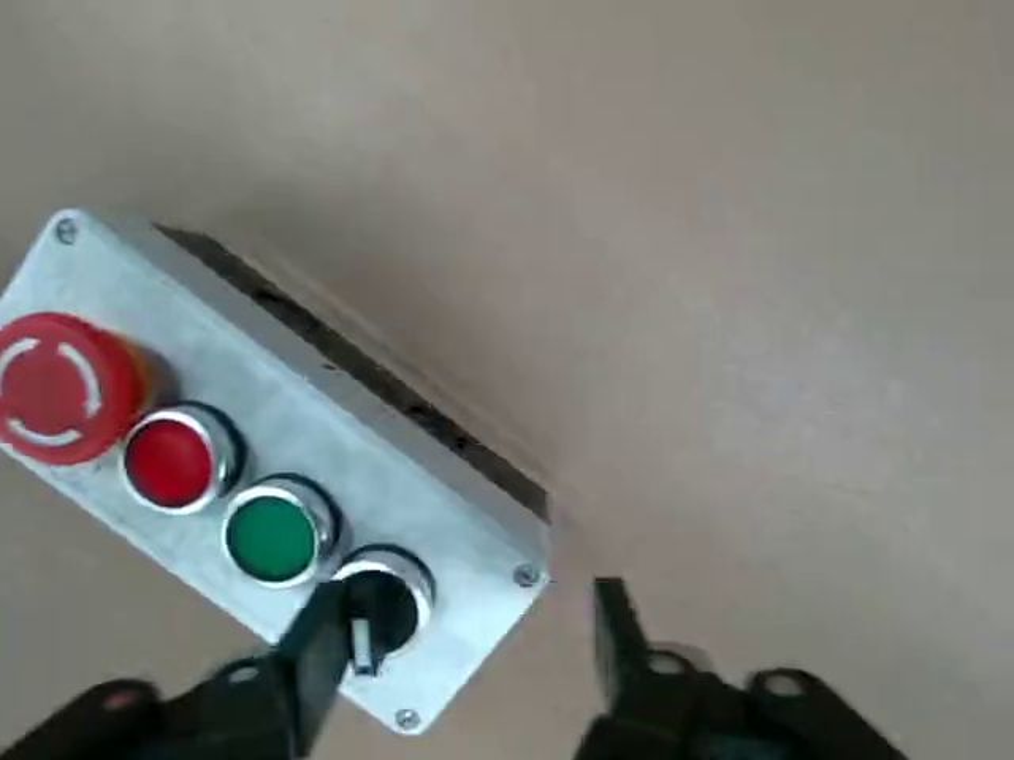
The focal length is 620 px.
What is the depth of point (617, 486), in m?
0.23
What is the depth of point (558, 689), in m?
0.24
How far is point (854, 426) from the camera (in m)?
0.23
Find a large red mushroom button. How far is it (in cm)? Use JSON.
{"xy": [72, 379], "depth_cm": 14.6}
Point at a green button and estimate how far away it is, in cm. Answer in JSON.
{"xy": [270, 534], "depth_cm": 15.7}
